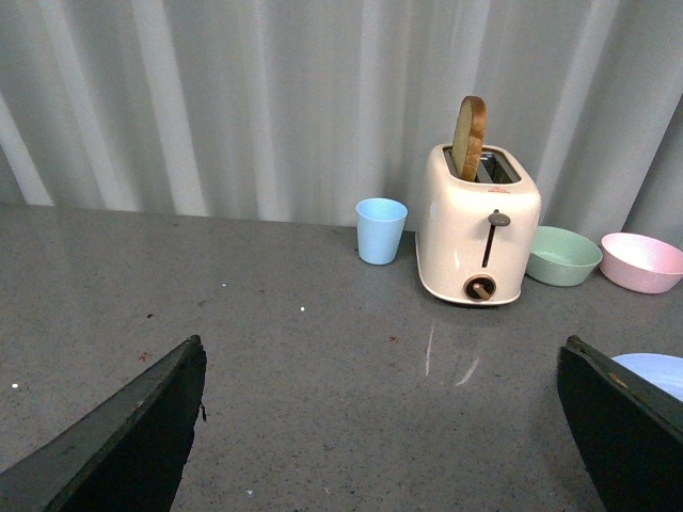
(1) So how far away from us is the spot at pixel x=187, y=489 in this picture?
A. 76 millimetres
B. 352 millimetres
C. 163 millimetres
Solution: B
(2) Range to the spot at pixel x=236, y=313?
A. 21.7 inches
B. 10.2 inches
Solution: A
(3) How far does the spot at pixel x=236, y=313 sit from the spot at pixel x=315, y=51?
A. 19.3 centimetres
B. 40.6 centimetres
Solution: B
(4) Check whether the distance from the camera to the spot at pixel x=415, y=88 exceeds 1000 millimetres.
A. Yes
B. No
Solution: B
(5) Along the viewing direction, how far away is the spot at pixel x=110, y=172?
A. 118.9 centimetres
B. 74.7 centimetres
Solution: B
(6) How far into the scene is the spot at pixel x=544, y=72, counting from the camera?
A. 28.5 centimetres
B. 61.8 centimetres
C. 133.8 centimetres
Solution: B
